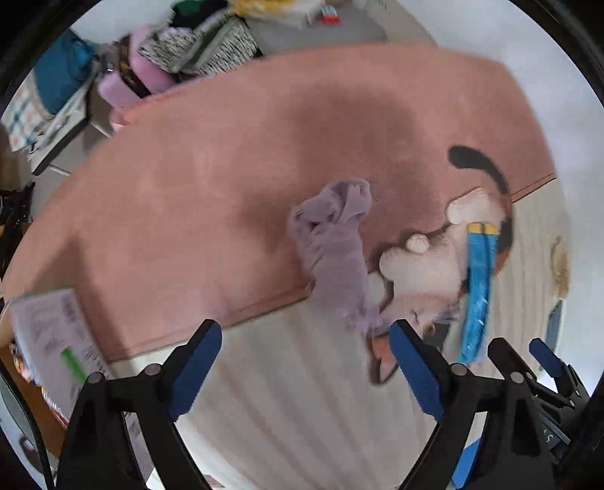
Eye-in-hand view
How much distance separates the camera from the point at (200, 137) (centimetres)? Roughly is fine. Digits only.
17

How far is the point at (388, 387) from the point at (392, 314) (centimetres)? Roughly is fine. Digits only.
9

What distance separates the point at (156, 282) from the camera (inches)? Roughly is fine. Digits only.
7

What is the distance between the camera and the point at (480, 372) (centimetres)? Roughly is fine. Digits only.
21

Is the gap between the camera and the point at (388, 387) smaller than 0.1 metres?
No

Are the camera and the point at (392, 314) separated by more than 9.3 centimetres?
Yes

